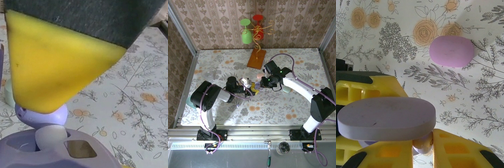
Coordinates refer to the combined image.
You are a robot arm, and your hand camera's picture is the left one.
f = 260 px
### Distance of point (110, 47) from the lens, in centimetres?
About 7.3 centimetres

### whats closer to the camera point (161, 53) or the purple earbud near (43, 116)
The purple earbud near (43, 116)

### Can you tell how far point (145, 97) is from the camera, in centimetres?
About 36.3 centimetres

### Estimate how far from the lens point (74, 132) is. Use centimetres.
About 9.7 centimetres

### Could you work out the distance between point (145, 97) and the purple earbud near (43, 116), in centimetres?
About 28.6 centimetres

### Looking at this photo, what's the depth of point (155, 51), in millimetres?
About 510 millimetres

